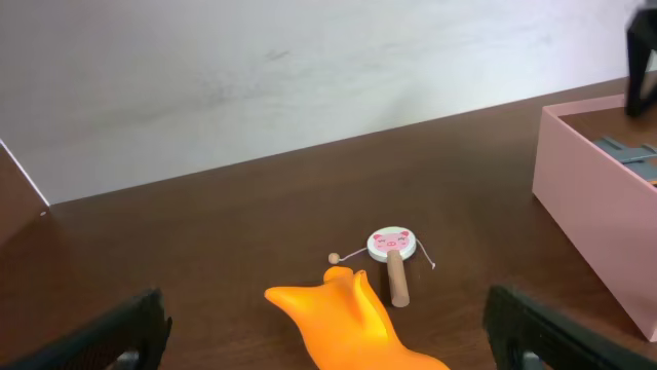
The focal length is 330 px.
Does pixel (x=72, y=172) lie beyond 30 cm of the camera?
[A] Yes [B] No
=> [A] Yes
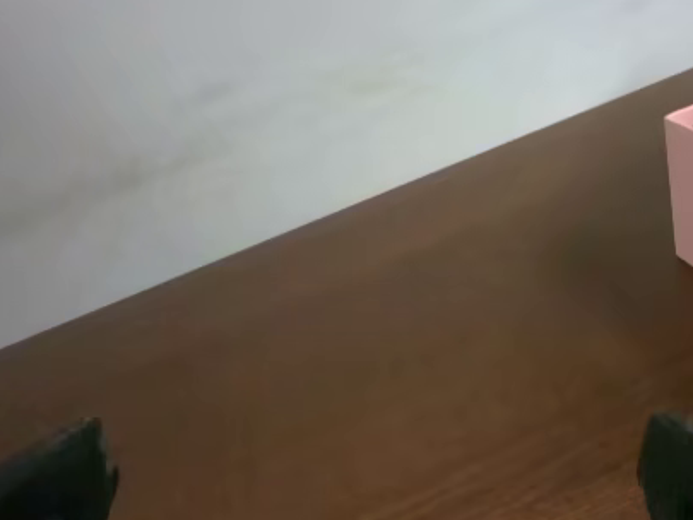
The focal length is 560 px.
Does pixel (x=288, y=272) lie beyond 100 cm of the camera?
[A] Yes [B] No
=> [B] No
